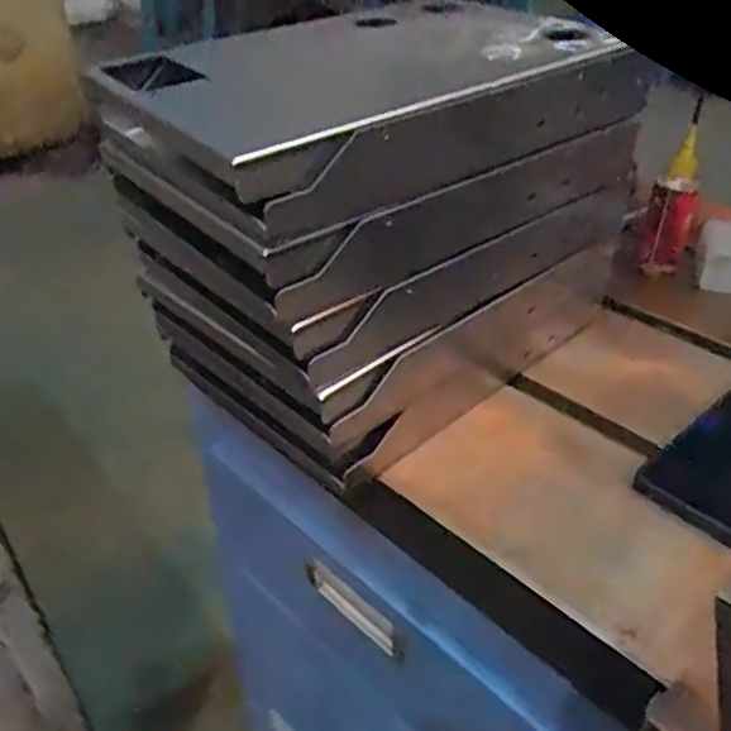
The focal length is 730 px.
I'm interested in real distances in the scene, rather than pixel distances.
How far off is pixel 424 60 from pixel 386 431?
0.809 feet

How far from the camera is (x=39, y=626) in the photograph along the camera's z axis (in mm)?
732

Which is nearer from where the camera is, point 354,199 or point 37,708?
point 354,199

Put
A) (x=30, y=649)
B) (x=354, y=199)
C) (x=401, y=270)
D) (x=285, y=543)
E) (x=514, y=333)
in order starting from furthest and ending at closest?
1. (x=30, y=649)
2. (x=285, y=543)
3. (x=514, y=333)
4. (x=401, y=270)
5. (x=354, y=199)

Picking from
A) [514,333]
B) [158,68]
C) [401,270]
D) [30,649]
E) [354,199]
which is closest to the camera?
[354,199]

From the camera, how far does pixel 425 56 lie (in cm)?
48.5

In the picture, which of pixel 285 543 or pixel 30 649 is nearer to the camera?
pixel 285 543

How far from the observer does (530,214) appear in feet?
1.581

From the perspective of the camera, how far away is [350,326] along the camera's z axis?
0.416 metres

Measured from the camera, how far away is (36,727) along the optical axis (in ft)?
2.593

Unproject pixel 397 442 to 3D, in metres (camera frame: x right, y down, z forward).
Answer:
(0.022, 0.051, 0.488)

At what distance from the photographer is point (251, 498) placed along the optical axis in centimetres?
64.9

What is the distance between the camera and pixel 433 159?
396 mm

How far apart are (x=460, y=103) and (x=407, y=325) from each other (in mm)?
130

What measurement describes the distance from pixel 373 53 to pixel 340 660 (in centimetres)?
49.5

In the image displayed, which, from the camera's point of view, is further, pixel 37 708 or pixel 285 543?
pixel 37 708

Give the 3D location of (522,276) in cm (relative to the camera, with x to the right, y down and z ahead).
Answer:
(11.1, -6.3, 51.1)

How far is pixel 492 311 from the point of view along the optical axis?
0.506m

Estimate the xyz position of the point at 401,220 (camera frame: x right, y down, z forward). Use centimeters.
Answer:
(2.0, -8.0, 40.4)

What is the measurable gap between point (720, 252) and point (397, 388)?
0.381 m

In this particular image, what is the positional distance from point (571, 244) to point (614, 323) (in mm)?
128

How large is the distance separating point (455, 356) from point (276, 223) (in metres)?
0.185

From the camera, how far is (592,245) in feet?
1.835
